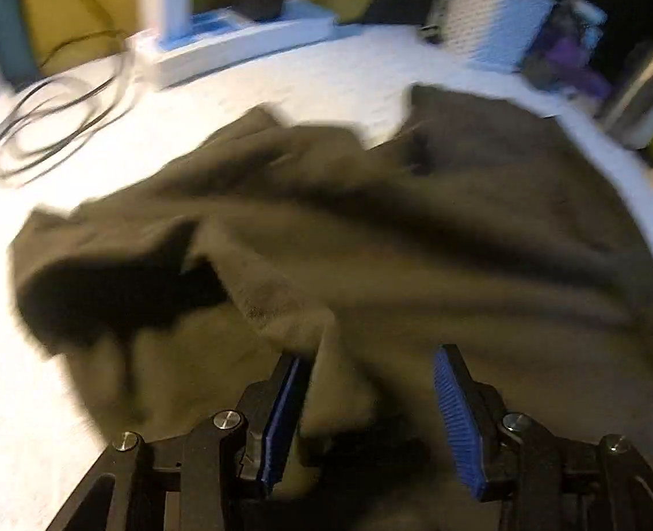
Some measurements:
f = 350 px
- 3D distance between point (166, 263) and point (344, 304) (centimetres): 8
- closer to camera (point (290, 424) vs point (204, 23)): point (290, 424)
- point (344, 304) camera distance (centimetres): 15
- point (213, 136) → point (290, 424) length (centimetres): 15
